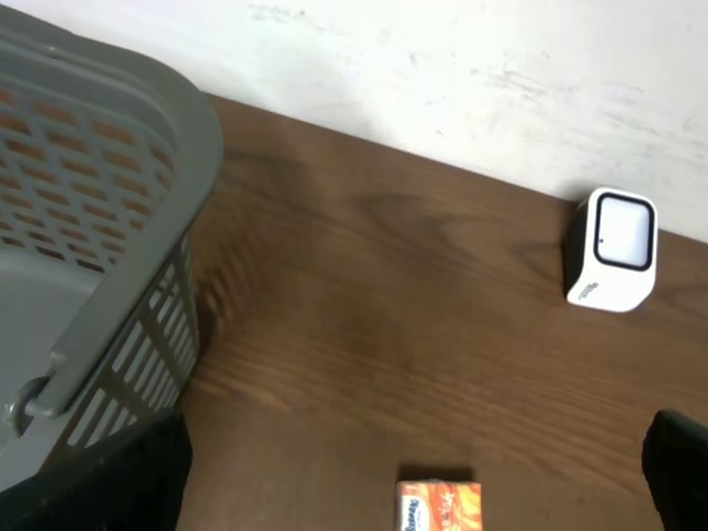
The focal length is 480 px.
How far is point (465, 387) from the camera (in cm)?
49.3
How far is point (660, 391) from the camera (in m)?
0.537
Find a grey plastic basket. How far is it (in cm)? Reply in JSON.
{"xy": [103, 301], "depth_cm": 21.5}
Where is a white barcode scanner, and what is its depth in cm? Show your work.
Position in the image: (614, 223)
Edges: (606, 309), (614, 189)
Apparent span = √((614 - 606)² + (309 - 189)²) = 120 px
True span ≈ 14.0 cm
Distance from the camera = focal length · true span / apparent span = 480 · 14.0 / 120 = 56.0 cm
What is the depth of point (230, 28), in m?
0.533
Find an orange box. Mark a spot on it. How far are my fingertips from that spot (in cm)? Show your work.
Where the fingertips would meet: at (408, 435), depth ≈ 9.5 cm
Orange box: at (441, 506), depth ≈ 40.5 cm
Ahead = object depth - fingertip depth = 40.5 - 9.5 = 31.0 cm
Right of the fingertips ≈ 2.5 cm
Down from the fingertips ≈ 17.0 cm
Distance = √(ahead² + right² + down²) = √(31.0² + 2.5² + 17.0²) = 35.4 cm
